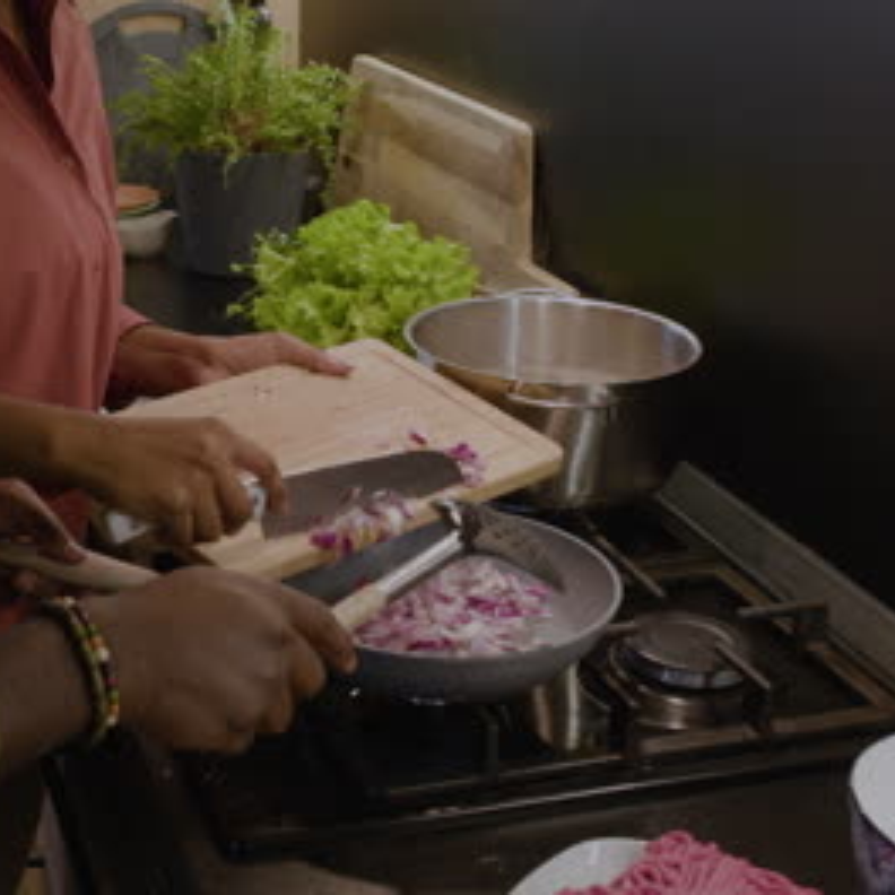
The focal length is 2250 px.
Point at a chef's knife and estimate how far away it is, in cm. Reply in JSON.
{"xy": [330, 493], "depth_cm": 154.2}
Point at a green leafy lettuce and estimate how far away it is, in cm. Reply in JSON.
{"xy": [354, 276], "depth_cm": 204.9}
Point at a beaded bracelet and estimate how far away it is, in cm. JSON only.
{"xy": [89, 662], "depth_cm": 122.5}
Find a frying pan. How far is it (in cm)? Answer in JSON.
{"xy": [428, 672], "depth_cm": 141.8}
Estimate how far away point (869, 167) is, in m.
1.625
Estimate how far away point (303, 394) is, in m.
1.731
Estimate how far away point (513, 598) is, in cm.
156.2
